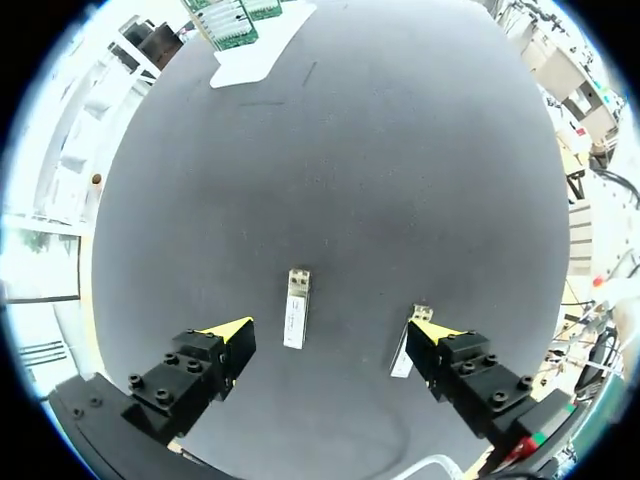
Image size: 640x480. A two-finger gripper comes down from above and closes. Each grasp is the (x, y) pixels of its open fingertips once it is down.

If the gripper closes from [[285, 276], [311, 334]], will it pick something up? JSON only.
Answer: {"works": false, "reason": "slips"}

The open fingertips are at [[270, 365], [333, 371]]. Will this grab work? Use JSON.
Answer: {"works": false, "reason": "misses"}

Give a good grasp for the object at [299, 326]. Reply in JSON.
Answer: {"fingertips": [[273, 305], [323, 314]]}

